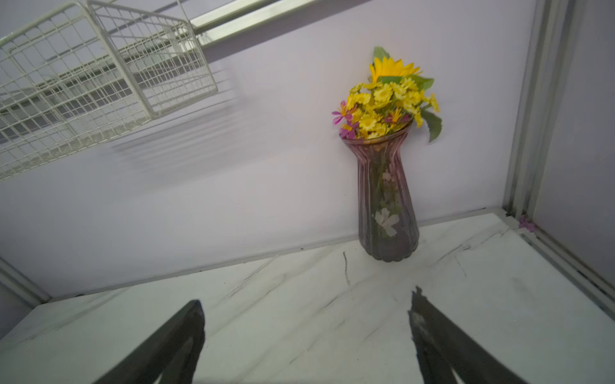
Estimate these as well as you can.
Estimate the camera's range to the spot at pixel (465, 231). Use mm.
approx. 376 mm
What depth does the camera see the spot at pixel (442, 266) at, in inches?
approx. 13.3 in
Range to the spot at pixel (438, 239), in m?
approx. 0.379 m
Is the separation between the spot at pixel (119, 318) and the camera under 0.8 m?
yes
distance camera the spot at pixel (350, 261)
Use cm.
approx. 39.7 cm
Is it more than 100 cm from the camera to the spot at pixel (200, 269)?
no
